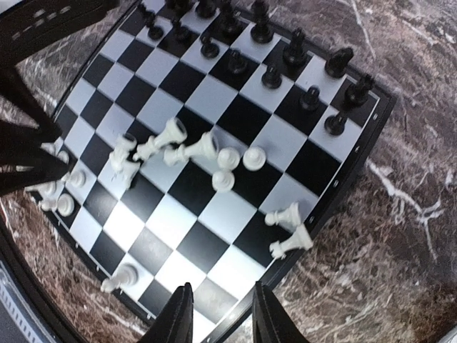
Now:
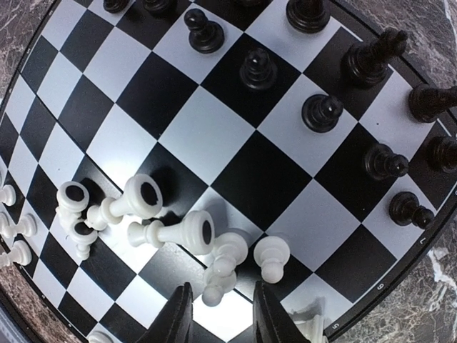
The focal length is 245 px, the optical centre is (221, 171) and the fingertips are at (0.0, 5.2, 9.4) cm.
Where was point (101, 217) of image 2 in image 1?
[148, 148]
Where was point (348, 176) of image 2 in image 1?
[293, 111]
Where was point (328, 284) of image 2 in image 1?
[295, 182]
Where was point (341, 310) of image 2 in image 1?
[311, 204]
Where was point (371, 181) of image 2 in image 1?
[308, 113]
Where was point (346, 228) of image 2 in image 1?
[299, 140]
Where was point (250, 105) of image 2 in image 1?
[234, 81]
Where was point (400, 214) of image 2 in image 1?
[332, 130]
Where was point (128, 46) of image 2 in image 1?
[164, 57]
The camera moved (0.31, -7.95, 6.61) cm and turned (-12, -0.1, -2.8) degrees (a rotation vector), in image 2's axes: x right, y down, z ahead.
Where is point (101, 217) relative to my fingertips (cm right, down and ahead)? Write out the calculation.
In image 1: (148, 148)
Lens distortion: significant, but it mostly cancels in the depth
Corrected for the turn = (148, 148) rotated by (12, 0.1, 2.8) degrees = (148, 91)
Parallax in y = 91 - 217 = -126 px
Pixels from centre = 91 - 171 = -80 px
Depth = (focal length * move down - pixels from centre * move ahead) / parallax = (245 * (-7.95) - (-80) * 6.61) / (-126) = (-1947.75 - (-528.8)) / (-126) = -1418.95 / (-126) = 11.3 cm
Right of the camera: about -6.1 cm
Down from the camera: about 2.3 cm
From the fingertips = (right, down, depth) - fingertips = (-6.1, 2.3, 11.3) - (0.0, 5.2, 9.4) = (-6.1, -2.9, 1.9) cm
If I closed now, would that point be between the fingertips? no
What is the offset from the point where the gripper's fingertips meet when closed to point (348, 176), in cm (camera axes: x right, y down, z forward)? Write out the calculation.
In image 1: (293, 111)
Lens distortion: significant, but it mostly cancels in the depth
Corrected for the turn = (293, 111) rotated by (12, 0.1, 2.8) degrees = (303, 57)
Parallax in y = 57 - 176 = -119 px
Pixels from centre = 57 - 171 = -114 px
Depth = (focal length * move down - pixels from centre * move ahead) / parallax = (245 * (-7.95) - (-114) * 6.61) / (-119) = (-1947.75 - (-753.54)) / (-119) = -1194.21 / (-119) = 10.0 cm
Right of the camera: about 5.7 cm
Down from the camera: about 0.2 cm
From the fingertips = (right, down, depth) - fingertips = (5.7, 0.2, 10.0) - (0.0, 5.2, 9.4) = (5.7, -5.0, 0.6) cm
If I closed now, would that point be between the fingertips? no
